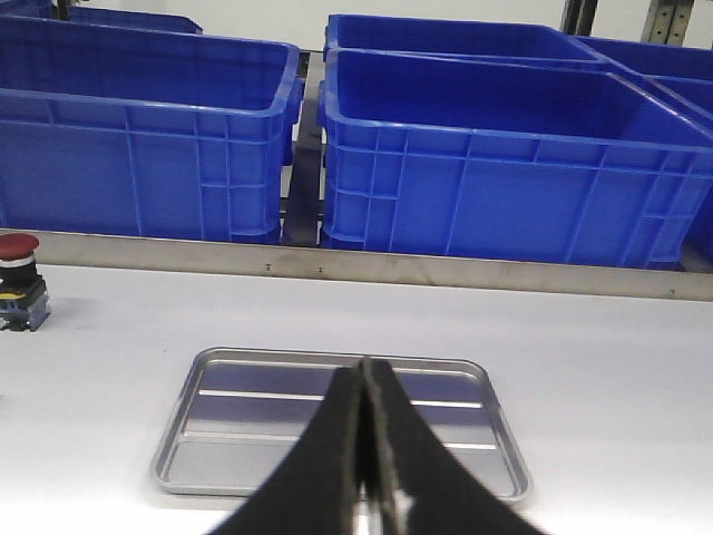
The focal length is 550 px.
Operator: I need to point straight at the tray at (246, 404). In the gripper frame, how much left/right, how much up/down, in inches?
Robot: 3.3 left, then 6.9 down
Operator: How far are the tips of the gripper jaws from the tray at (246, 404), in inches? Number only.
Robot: 12.2
